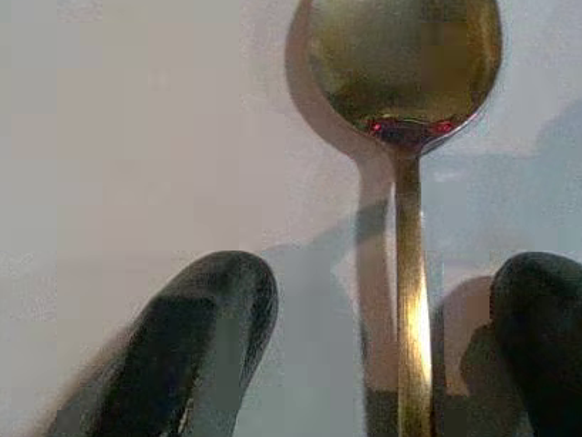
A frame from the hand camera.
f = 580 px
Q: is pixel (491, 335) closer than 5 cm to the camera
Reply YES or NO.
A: NO
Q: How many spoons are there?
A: One spoon
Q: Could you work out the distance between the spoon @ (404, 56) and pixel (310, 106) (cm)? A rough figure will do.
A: 2 cm
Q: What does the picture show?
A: A gold-coloured metal spoon lies on a pale surface, with two dark gripper fingers at the bottom of the view.
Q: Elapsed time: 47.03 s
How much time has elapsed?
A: 47.03 s
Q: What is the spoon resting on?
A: The spoon is on a plain, pale surface.
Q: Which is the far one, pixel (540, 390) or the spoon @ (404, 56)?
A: the spoon @ (404, 56)
